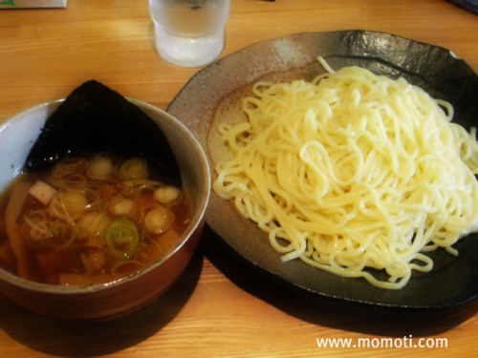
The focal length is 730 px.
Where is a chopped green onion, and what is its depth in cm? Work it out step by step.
Position in the image: (122, 238)
Opposite edges: (121, 218), (123, 258)
Size in the image = sqrt((123 - 121)^2 + (258 - 218)^2) = 40 px
Physical size ≈ 2.3 cm
Distance = focal length * physical size / size in the image = 730 * 2.3 / 40 = 42.0 cm
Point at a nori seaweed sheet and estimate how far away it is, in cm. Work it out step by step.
Position in the image: (100, 132)
Opposite edges: (45, 126), (165, 137)
Size in the image = sqrt((165 - 45)^2 + (137 - 126)^2) = 121 px
Physical size ≈ 7.4 cm
Distance = focal length * physical size / size in the image = 730 * 7.4 / 121 = 44.6 cm
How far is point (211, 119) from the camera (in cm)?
54.4
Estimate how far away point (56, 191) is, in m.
0.432
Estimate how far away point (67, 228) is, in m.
0.417
